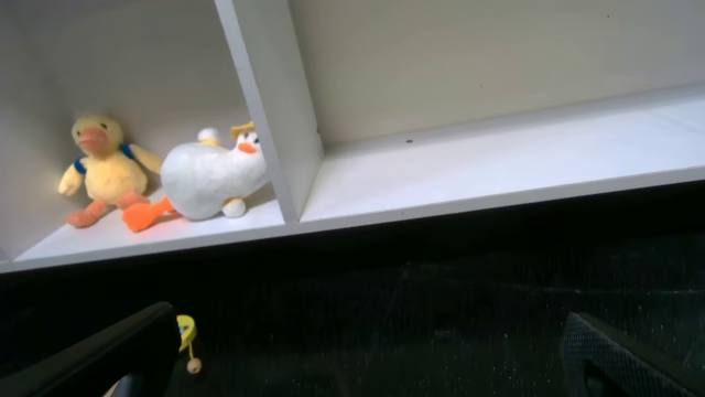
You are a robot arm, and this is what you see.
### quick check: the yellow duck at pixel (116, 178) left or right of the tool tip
Left

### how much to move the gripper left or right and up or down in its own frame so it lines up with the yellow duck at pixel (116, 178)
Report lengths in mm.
Left by 288 mm, then down by 103 mm

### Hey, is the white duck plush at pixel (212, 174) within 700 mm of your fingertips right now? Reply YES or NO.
YES

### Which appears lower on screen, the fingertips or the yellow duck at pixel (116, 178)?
The fingertips

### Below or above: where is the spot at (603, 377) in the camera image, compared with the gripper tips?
Below

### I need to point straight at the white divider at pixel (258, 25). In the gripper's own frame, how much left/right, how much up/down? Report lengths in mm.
Left by 81 mm, then up by 64 mm

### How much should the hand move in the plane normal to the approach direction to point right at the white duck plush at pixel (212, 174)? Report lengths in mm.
Left by 136 mm, then down by 62 mm

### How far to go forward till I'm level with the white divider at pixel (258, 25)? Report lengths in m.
About 0.259 m

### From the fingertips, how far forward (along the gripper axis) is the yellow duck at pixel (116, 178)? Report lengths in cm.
About 31.8 cm

